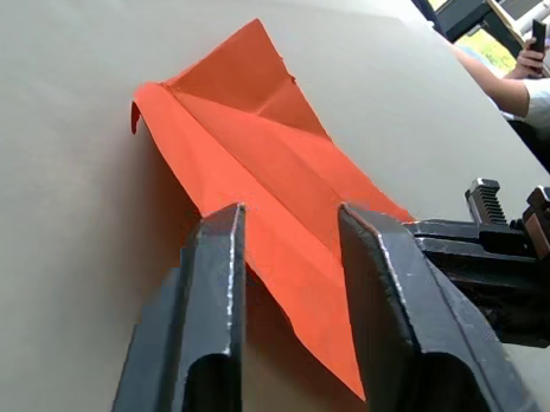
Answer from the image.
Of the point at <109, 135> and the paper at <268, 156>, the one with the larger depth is the paper at <268, 156>.
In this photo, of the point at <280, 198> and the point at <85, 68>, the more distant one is the point at <280, 198>.
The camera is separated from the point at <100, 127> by 153mm.
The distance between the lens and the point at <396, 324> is 66mm.
